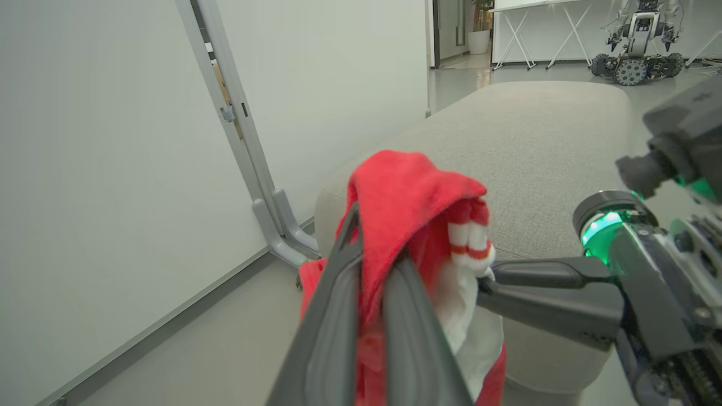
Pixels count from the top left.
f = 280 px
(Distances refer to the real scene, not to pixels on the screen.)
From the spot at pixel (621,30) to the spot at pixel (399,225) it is 3.26 m.
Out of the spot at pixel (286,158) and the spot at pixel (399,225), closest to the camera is the spot at pixel (399,225).
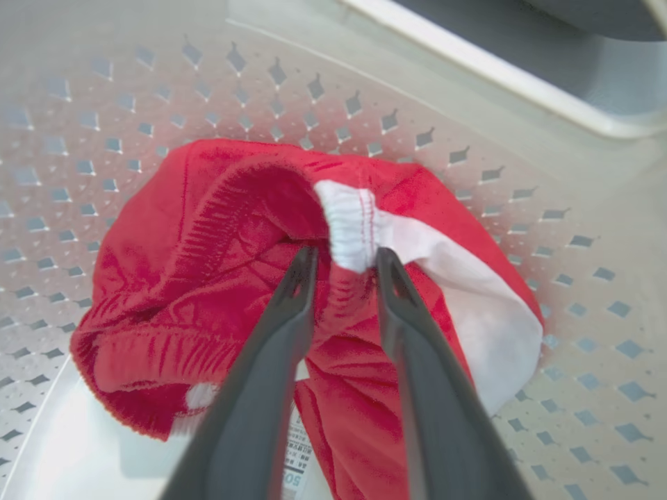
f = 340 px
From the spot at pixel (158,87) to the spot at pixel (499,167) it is 0.10 m.
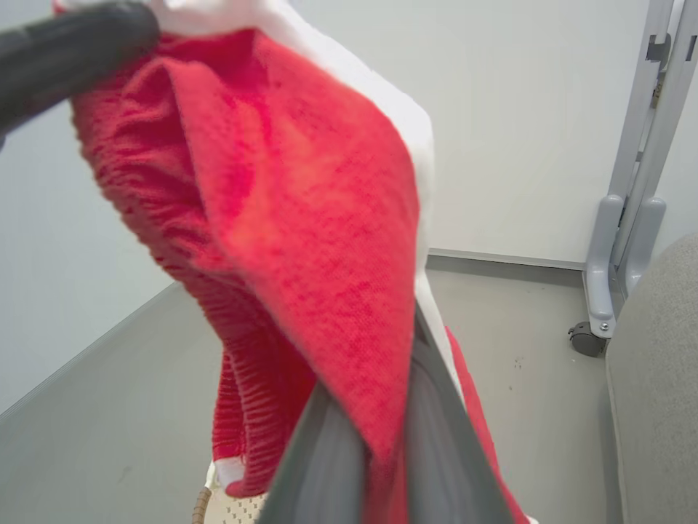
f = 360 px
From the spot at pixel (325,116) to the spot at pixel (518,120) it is 0.68 m.
